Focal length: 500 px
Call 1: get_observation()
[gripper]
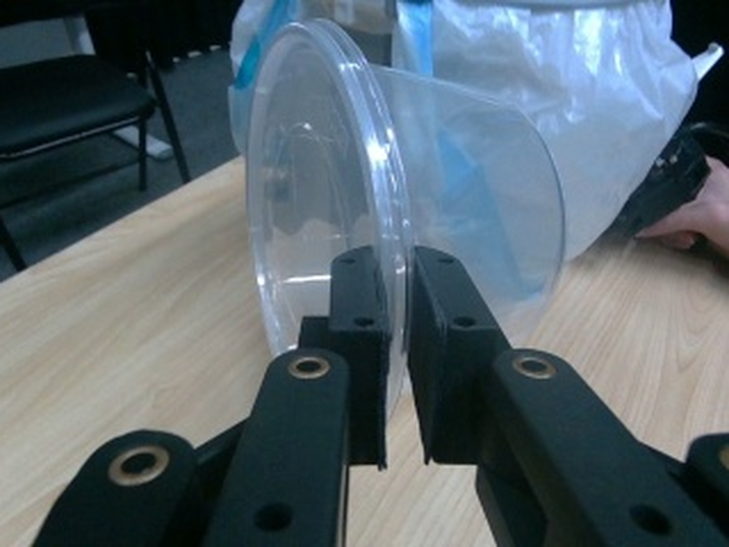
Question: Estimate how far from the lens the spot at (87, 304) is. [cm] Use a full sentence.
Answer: From the lens, the spot at (87, 304) is about 38.3 cm away.

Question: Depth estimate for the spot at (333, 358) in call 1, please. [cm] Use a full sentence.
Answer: The distance from the camera to the spot at (333, 358) in call 1 is 7.5 cm.

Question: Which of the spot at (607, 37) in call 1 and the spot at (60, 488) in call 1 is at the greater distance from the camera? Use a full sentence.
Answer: For the spot at (607, 37) in call 1 versus the spot at (60, 488) in call 1, the deeper object is the spot at (60, 488) in call 1.

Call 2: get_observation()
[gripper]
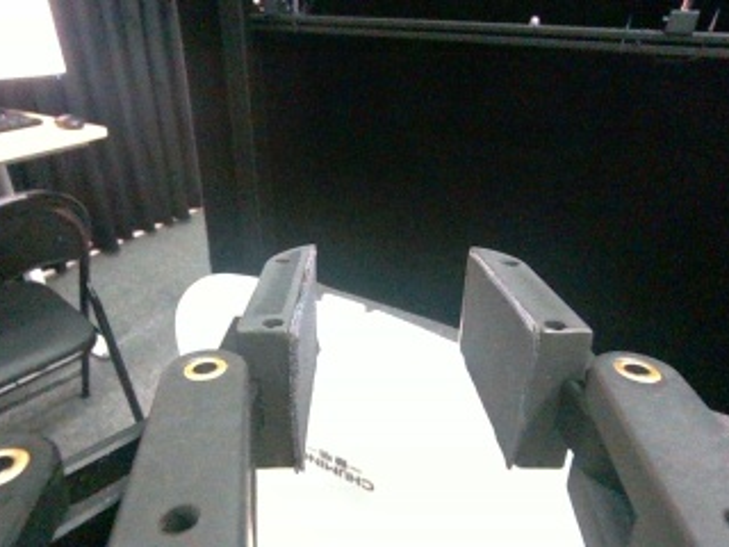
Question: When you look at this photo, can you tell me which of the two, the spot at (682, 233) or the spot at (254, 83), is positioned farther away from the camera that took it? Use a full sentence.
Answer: When the spot at (682, 233) and the spot at (254, 83) are compared by camera distance, the farther is the spot at (254, 83).

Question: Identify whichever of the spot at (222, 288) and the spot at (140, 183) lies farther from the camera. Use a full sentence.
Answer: Comparing the spot at (140, 183) and the spot at (222, 288), the more distant object is the spot at (140, 183).

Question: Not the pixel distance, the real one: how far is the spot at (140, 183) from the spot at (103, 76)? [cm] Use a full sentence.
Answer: From the spot at (140, 183) to the spot at (103, 76) it is 48.8 cm.

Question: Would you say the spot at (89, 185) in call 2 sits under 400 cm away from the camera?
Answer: Yes

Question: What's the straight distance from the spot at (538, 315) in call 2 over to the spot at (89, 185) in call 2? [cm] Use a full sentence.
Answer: The direct distance between the spot at (538, 315) in call 2 and the spot at (89, 185) in call 2 works out to 244.0 cm.

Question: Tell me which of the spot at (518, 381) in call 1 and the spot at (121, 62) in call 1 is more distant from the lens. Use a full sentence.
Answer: Comparing how far the spot at (518, 381) in call 1 and the spot at (121, 62) in call 1 are from the camera, the farther is the spot at (121, 62) in call 1.

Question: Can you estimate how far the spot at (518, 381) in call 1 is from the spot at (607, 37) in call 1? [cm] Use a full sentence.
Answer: The distance of the spot at (607, 37) in call 1 from the spot at (518, 381) in call 1 is about 18.6 cm.

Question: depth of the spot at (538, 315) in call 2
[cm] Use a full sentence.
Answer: The estimated depth of the spot at (538, 315) in call 2 from the camera is 8.0 cm.

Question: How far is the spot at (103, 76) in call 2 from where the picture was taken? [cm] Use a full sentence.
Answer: The depth at the spot at (103, 76) in call 2 is 207.9 cm.

